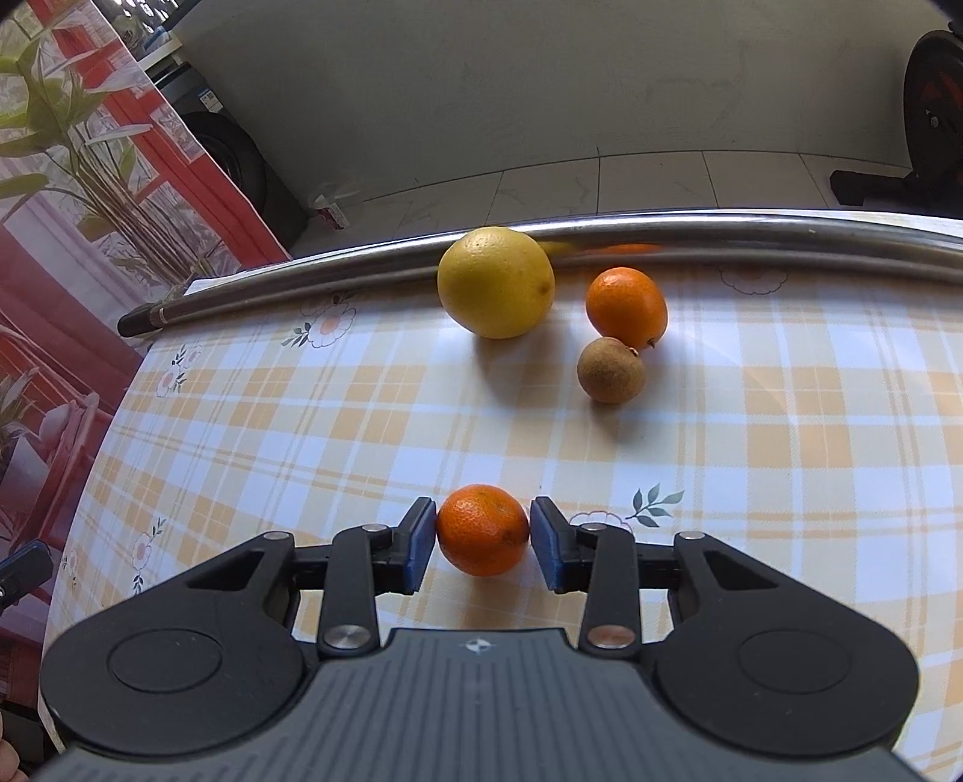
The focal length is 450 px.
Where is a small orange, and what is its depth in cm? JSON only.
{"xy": [481, 530], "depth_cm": 12.6}
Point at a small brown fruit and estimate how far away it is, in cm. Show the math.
Location: (610, 370)
Edges: (585, 347), (635, 396)
Span in pixels = √((635 − 585)² + (396 − 347)²) = 70 px
Real span ≈ 2.9 cm
Depth = focal length × real span / span in pixels = 450 × 2.9 / 70 = 18.6 cm
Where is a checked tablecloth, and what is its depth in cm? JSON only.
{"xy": [782, 451], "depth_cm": 15.0}
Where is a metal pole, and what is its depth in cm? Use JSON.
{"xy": [721, 225], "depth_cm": 19.3}
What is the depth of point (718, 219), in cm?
19.3
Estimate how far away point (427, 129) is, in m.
1.159
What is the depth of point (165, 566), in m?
0.239
